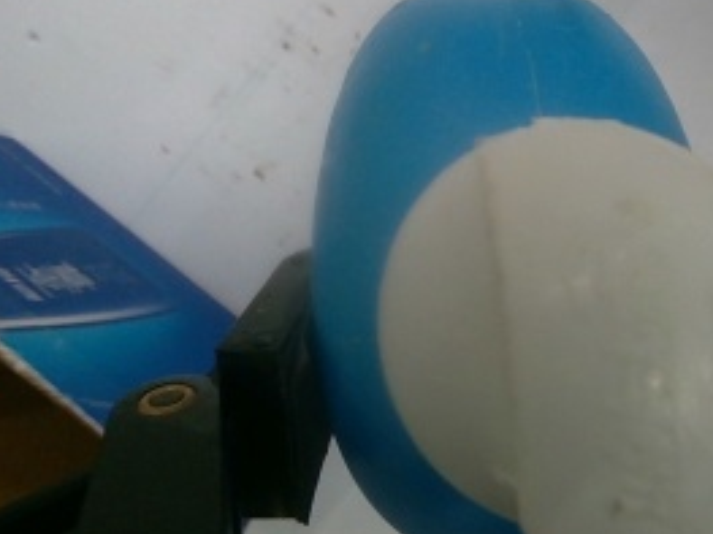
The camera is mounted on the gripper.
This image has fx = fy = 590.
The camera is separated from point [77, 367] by 22.6 centimetres.
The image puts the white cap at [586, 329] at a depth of 5.2 centimetres.
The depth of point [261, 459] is 7.8 centimetres.
